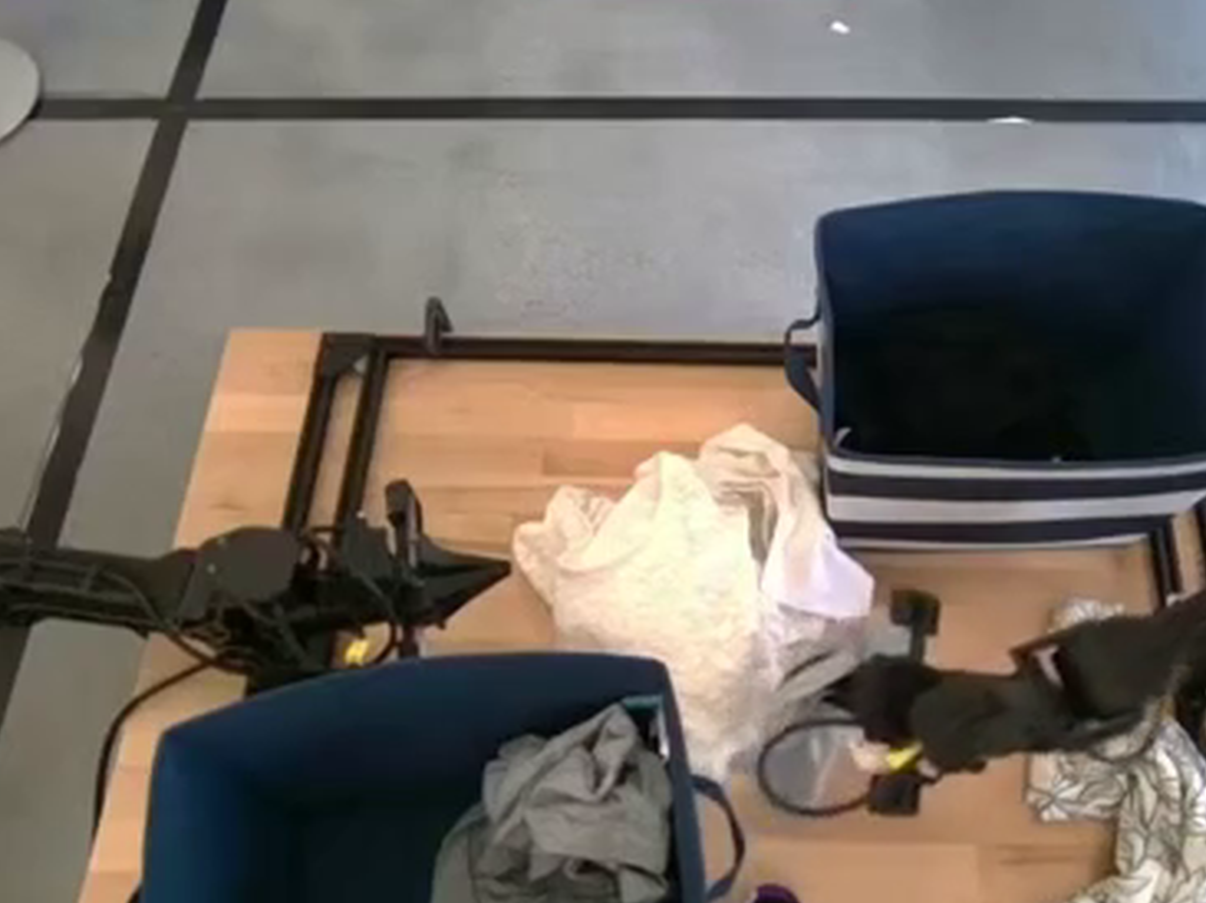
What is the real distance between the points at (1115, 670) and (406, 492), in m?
0.58
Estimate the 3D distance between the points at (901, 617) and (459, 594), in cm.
36.1
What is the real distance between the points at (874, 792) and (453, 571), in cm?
38.7
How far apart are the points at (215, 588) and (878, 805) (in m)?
0.52
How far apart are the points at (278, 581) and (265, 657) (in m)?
0.16
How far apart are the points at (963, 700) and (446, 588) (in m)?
0.43
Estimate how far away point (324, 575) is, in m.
0.86
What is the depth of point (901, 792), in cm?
81.9
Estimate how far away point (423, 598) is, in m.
0.85
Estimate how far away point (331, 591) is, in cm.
85.1
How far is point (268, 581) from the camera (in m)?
0.78
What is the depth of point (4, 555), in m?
0.88
